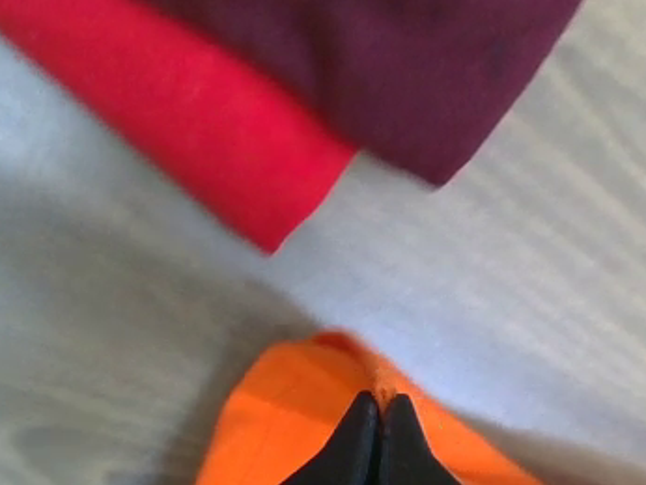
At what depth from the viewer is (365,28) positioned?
159 millimetres

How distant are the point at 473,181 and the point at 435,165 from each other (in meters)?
0.047

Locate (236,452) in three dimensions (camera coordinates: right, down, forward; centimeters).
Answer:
(-2.2, 5.4, 18.8)

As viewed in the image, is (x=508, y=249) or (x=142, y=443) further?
(x=508, y=249)

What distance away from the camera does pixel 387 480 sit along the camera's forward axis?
95 millimetres

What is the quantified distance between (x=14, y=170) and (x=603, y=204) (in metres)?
0.166

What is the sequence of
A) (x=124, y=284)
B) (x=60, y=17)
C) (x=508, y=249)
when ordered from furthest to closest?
1. (x=508, y=249)
2. (x=124, y=284)
3. (x=60, y=17)

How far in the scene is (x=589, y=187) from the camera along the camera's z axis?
22.4 cm

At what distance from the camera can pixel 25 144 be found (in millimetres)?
179

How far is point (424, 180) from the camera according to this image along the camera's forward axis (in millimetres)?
174

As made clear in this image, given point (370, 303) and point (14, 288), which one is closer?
point (14, 288)

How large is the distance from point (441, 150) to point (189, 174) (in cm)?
5.8

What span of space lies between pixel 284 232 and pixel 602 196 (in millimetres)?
108

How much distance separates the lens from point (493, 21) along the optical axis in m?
0.160

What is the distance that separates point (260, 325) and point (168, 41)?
73 millimetres

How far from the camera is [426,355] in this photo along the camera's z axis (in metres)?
0.211

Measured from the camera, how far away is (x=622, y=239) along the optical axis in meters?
0.229

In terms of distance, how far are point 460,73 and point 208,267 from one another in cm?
7.9

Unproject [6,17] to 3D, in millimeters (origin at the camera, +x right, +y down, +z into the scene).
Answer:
(-65, -46, 166)

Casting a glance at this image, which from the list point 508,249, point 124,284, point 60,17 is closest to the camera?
point 60,17

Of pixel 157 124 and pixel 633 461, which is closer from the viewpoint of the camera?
pixel 157 124

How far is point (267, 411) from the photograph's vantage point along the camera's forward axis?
0.621 ft

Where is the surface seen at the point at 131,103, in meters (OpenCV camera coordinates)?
(-0.041, -0.030, 0.171)
